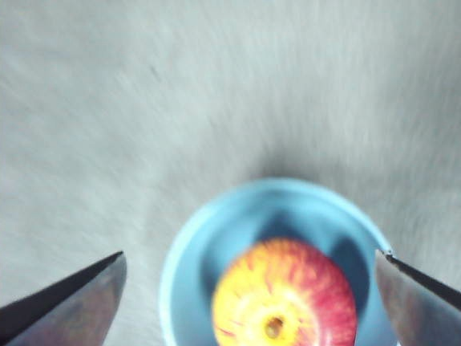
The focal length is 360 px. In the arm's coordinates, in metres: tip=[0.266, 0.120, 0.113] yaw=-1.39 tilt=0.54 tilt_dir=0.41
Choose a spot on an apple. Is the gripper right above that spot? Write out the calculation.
Apple: at (285, 308)
Where the gripper would land: (266, 258)
Error right in the image ~ 0.010 m
Error up in the image ~ -0.022 m
Image right, in the arm's axes = (cos(yaw), sin(yaw)) = (cos(-1.39), sin(-1.39)) = (0.180, -0.984)
Image up, in the arm's axes = (-sin(yaw), cos(yaw)) = (0.984, 0.180)
Move = error right * image right + error up * image up = 0.010 * (0.180, -0.984) + (-0.022) * (0.984, 0.180) = (-0.020, -0.014) m
Target = tip + move = (0.266, 0.120) + (-0.020, -0.014) = (0.246, 0.106) m
Length of the move = sqrt((-0.020)**2 + (-0.014)**2) = 0.024 m
Lined up (within 0.02 m)? 0.024 >= 0.02, so no
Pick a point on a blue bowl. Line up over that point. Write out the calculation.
Blue bowl: at (194, 281)
Where the gripper would land: (266, 258)
Error right in the image ~ -0.044 m
Error up in the image ~ -0.014 m
Image right, in the arm's axes = (cos(yaw), sin(yaw)) = (cos(-1.39), sin(-1.39)) = (0.180, -0.984)
Image up, in the arm's axes = (-sin(yaw), cos(yaw)) = (0.984, 0.180)
Move = error right * image right + error up * image up = -0.044 * (0.180, -0.984) + (-0.014) * (0.984, 0.180) = (-0.022, 0.041) m
Target = tip + move = (0.266, 0.120) + (-0.022, 0.041) = (0.244, 0.161) m
Length of the move = sqrt((-0.022)**2 + 0.041**2) = 0.047 m
Lined up to begin with (within 0.02 m)? 0.047 >= 0.02, so no
